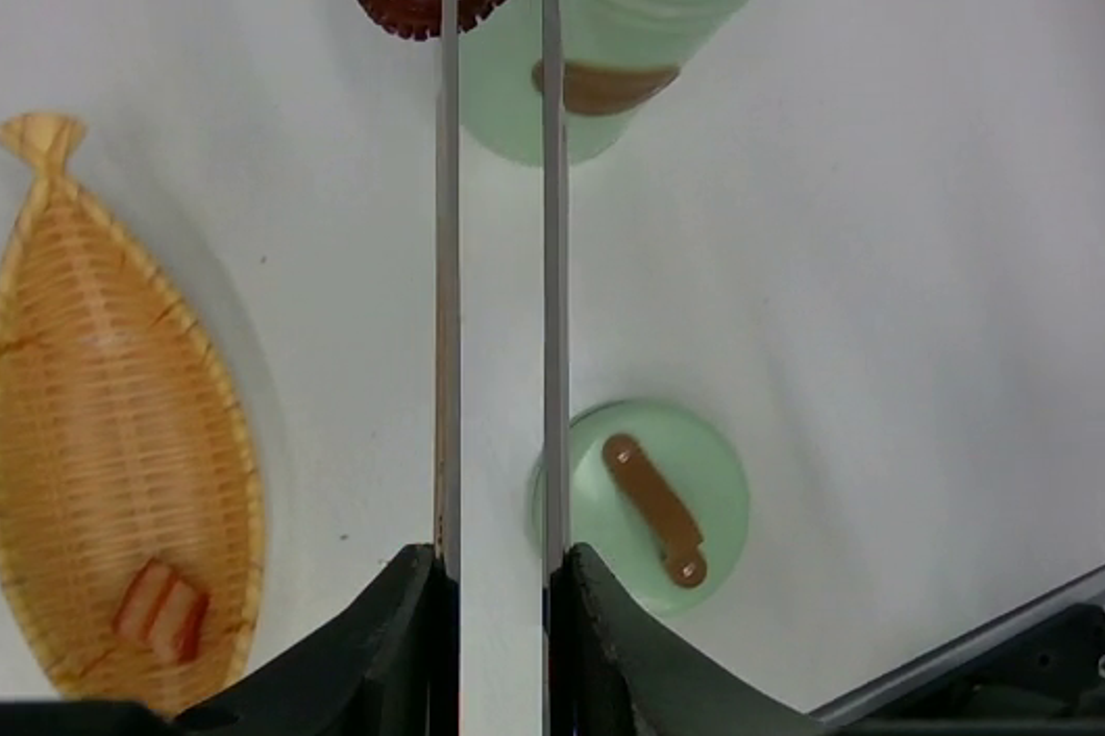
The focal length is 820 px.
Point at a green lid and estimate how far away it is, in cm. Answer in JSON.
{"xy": [682, 447], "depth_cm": 38.8}
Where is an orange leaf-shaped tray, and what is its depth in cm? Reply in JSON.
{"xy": [113, 449], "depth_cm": 35.2}
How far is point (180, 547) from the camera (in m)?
0.358
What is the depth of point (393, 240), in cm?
38.4
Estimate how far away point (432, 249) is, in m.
0.388
